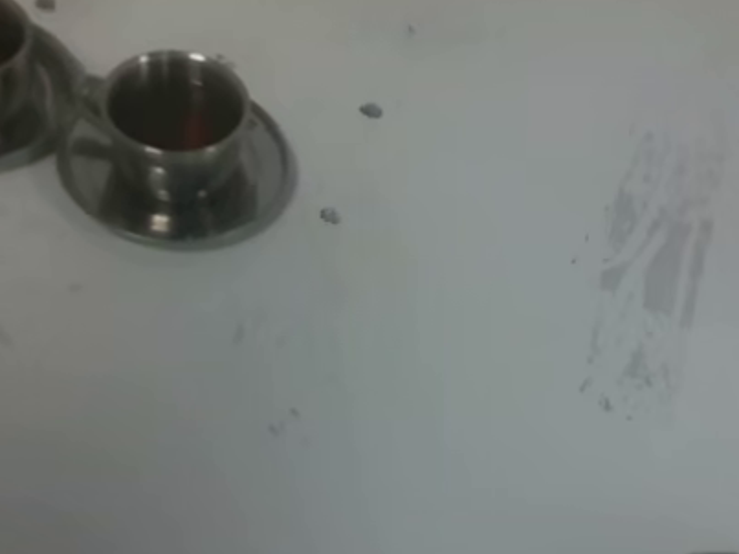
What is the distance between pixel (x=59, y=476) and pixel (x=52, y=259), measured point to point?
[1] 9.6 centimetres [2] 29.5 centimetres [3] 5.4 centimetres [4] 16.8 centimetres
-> [1] 9.6 centimetres
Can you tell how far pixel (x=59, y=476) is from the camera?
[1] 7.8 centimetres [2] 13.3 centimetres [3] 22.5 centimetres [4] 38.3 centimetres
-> [4] 38.3 centimetres
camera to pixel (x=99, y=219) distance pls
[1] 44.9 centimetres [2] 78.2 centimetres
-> [1] 44.9 centimetres
